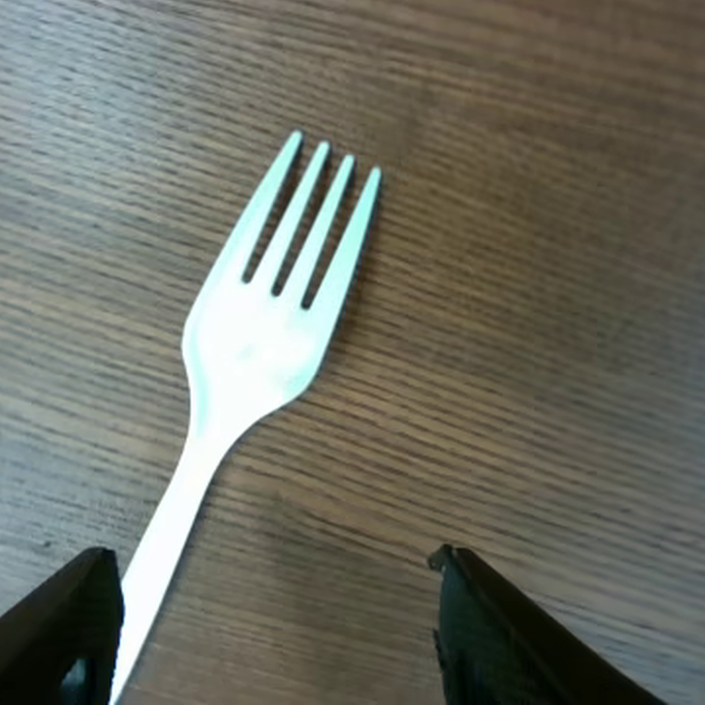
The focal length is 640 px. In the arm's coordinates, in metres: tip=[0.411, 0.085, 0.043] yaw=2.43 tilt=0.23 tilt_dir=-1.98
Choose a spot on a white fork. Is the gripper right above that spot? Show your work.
White fork: at (254, 338)
Where the gripper would land: (296, 445)
Error right in the picture ≈ -0.009 m
Error up in the picture ≈ 0.027 m
Picture right, in the arm's axes = (cos(yaw), sin(yaw)) = (cos(2.43), sin(2.43)) = (-0.757, 0.653)
Picture up, in the arm's axes = (-sin(yaw), cos(yaw)) = (-0.653, -0.757)
Move = error right * picture right + error up * picture up = -0.009 * (-0.757, 0.653) + 0.027 * (-0.653, -0.757) = (-0.011, -0.026) m
Target = tip + move = (0.411, 0.085) + (-0.011, -0.026) = (0.400, 0.059) m
Distance to move = sqrt((-0.011)^2 + (-0.026)^2) = 0.028 m
Lined up (within 0.02 m)? 0.028 >= 0.02, so no
